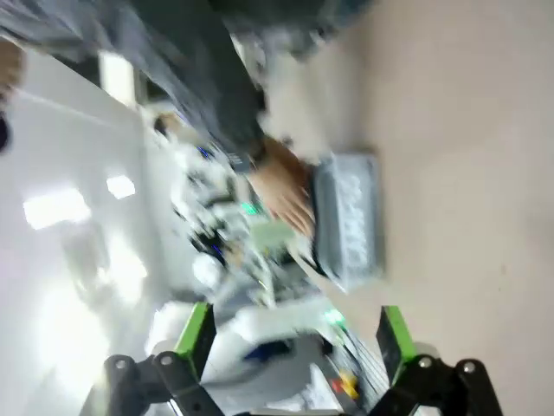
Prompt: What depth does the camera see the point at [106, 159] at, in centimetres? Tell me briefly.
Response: The distance between the lens and the point at [106, 159] is 331.2 cm.

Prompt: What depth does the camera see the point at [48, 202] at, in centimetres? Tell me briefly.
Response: The point at [48, 202] appears at a camera distance of 201.6 cm.

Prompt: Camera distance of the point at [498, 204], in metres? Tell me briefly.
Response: The camera sees the point at [498, 204] at a depth of 0.237 m.

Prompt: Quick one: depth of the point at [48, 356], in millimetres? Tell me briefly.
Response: The point at [48, 356] sits 1612 mm from the camera.

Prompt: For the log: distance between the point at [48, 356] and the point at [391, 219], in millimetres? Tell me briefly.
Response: Going straight from the point at [48, 356] to the point at [391, 219] covers 2356 mm.

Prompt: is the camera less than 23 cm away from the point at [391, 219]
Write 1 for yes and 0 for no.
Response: 0

